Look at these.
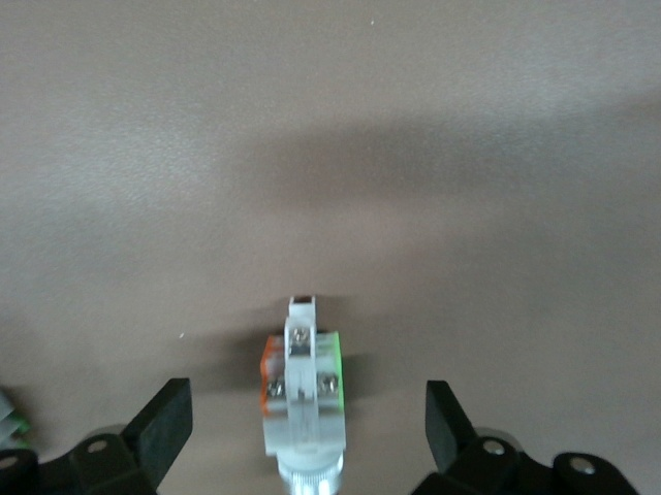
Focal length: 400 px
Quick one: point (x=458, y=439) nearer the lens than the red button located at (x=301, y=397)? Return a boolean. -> True
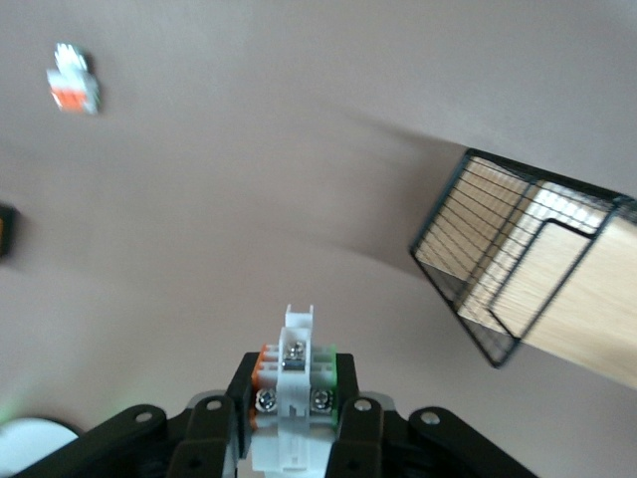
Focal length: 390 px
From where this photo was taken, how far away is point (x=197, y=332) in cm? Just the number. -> 56.6
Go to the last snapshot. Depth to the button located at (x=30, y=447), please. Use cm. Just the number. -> 58.2
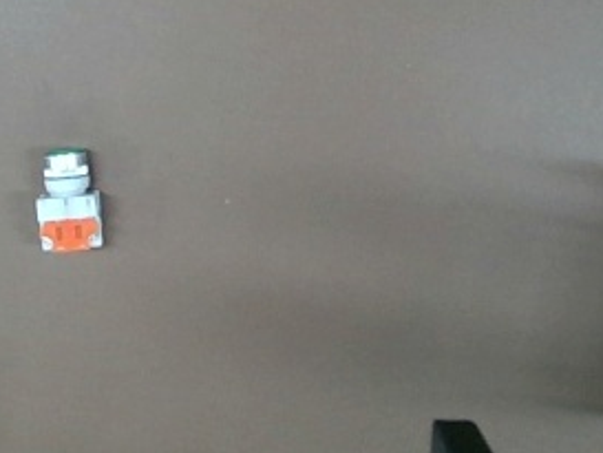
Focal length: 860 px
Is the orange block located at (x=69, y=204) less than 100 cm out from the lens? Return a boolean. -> True
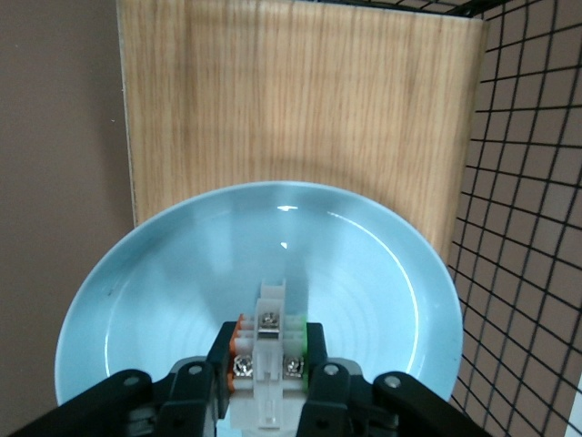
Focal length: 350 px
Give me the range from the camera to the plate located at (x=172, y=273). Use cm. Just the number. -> 15.3
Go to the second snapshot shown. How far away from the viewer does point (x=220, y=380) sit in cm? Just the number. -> 60.0
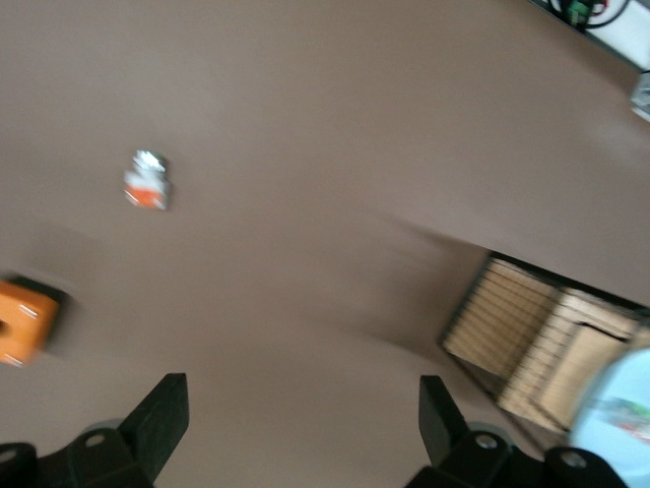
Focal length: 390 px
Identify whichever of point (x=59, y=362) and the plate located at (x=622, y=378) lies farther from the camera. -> point (x=59, y=362)
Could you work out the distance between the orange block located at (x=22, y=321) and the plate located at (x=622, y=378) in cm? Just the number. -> 68.7
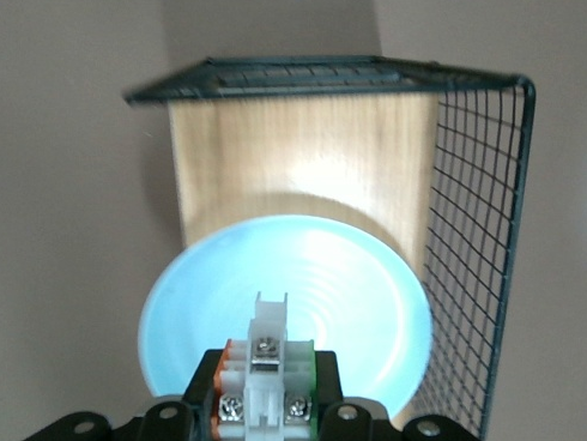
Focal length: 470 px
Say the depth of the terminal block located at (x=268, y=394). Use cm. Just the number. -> 13.1
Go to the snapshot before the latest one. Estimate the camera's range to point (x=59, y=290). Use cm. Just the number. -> 50.9
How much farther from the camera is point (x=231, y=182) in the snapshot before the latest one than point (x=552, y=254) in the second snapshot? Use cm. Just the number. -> 13.5
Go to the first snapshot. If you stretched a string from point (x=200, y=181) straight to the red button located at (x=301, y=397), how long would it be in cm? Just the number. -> 9.2
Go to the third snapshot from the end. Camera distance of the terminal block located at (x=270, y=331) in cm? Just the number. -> 13.2
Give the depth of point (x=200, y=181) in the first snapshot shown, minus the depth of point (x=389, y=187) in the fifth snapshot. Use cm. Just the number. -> -37.4
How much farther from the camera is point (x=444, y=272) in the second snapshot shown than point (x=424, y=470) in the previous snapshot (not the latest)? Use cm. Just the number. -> 34.8
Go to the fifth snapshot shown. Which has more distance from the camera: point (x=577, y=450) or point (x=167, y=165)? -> point (x=167, y=165)
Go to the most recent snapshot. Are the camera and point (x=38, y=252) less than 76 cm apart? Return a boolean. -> True
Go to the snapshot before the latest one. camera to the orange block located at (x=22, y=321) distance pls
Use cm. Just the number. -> 45.5
